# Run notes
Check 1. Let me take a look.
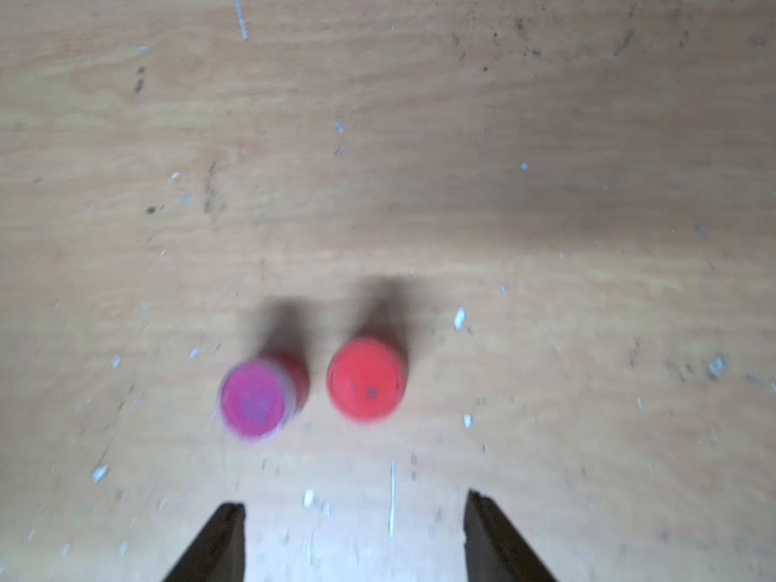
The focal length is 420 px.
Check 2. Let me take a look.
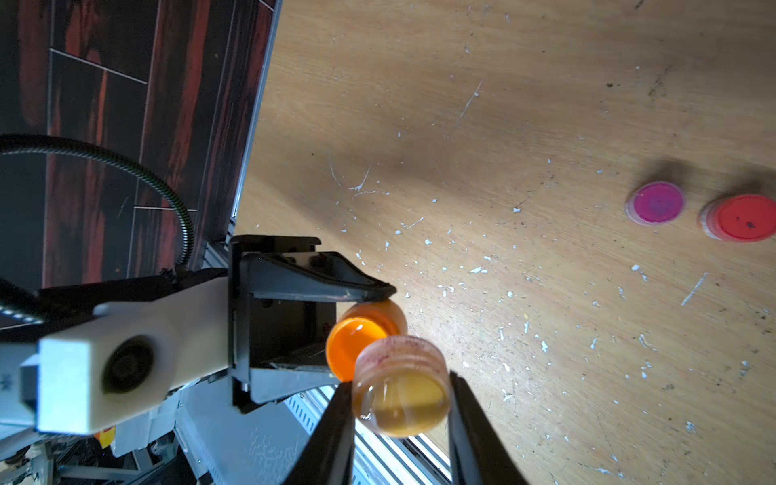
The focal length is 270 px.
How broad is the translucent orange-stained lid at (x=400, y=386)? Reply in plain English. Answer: The width across the translucent orange-stained lid at (x=400, y=386) works out to 0.030 metres.
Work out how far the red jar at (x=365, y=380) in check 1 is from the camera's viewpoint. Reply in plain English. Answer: The distance from the camera to the red jar at (x=365, y=380) in check 1 comes out to 0.172 metres.
